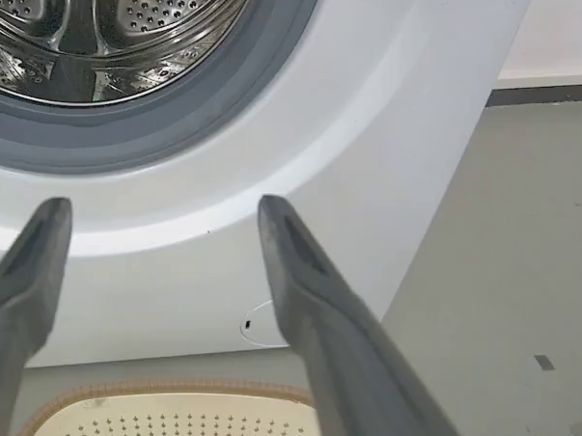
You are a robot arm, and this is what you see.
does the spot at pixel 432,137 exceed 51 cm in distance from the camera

No

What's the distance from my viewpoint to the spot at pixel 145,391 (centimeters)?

That's 41.6 cm.

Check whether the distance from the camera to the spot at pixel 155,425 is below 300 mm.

No

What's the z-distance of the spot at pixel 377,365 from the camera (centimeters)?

Approximately 6.9 cm.

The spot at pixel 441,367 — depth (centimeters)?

65.6 cm, roughly.

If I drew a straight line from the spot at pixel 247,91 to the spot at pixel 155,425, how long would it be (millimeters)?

Around 329 mm.

